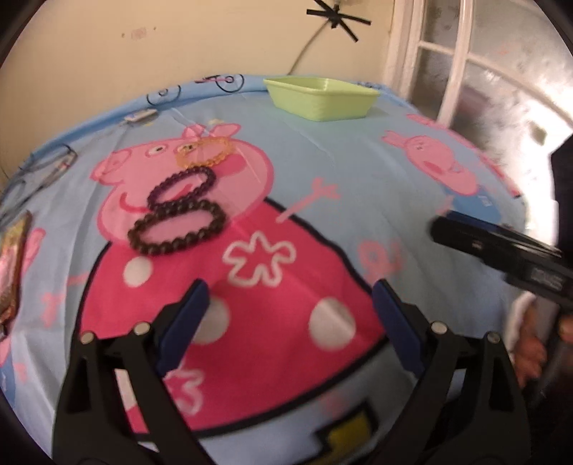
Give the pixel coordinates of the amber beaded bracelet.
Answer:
(204, 152)

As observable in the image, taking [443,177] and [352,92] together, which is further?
[352,92]

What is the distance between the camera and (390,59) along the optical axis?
53.9cm

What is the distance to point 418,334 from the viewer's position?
0.066 m

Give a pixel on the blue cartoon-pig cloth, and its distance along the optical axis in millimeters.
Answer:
[358, 172], 211 millimeters

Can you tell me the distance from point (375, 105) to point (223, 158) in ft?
1.381

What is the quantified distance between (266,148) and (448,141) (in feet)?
1.236

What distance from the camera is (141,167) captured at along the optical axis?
203mm

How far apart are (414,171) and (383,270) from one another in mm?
163

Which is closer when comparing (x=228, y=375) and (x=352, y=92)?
(x=228, y=375)

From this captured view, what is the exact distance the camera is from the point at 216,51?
37.4cm

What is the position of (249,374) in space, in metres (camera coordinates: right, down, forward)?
(-0.019, 0.071, 0.087)

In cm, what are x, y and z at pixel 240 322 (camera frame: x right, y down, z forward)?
(-2.6, 5.0, 10.6)

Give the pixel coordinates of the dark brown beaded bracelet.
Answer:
[179,229]

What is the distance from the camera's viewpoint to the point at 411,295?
0.120m

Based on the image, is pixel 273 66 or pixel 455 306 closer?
pixel 455 306

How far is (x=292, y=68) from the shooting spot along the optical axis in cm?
48.2

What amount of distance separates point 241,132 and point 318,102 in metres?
0.119

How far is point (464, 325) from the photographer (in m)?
0.107

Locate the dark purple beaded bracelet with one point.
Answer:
(184,186)

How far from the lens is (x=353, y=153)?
240 mm

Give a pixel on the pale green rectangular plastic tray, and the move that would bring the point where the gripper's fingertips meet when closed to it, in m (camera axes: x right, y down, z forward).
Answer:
[321, 97], offset (0.045, -0.216, 0.137)
